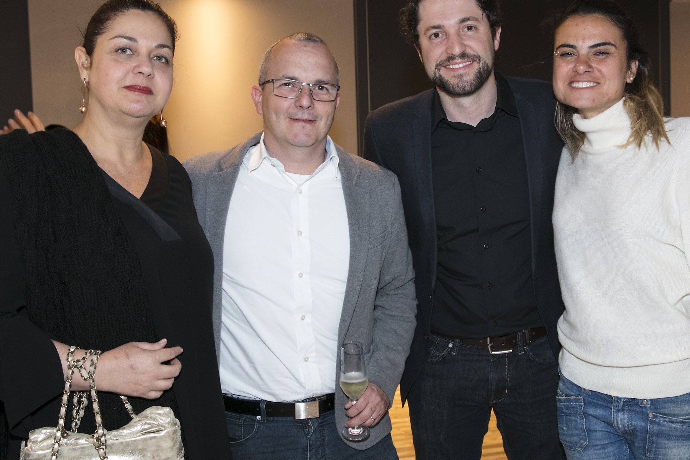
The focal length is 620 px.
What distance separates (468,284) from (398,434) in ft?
8.16

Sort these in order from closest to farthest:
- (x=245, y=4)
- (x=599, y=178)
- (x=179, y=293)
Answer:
(x=179, y=293) → (x=599, y=178) → (x=245, y=4)

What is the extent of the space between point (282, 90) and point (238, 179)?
0.33 m

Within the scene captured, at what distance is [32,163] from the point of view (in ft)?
4.68

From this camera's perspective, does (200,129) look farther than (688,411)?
Yes

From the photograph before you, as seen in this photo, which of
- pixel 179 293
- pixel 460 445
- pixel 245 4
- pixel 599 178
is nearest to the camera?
pixel 179 293

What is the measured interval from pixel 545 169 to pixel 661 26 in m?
8.01

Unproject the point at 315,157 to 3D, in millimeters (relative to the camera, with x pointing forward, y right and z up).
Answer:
(2073, -97, 244)

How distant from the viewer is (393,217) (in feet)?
6.97

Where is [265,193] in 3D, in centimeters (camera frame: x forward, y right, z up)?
(204, -26, 12)

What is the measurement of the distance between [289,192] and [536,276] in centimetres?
92

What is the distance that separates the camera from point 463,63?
2249mm

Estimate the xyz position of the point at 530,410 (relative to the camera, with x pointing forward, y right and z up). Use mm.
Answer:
(2220, 657, -638)

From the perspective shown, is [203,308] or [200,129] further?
[200,129]

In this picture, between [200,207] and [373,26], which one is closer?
[200,207]

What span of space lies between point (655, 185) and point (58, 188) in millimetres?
1595

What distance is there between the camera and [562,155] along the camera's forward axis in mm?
2207

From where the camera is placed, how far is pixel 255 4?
25.3 ft

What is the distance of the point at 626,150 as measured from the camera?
1885 millimetres

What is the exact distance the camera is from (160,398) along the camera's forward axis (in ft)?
4.97

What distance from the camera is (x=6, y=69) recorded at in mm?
7325

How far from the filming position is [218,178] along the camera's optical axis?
2049 mm

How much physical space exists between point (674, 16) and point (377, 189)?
28.2 feet
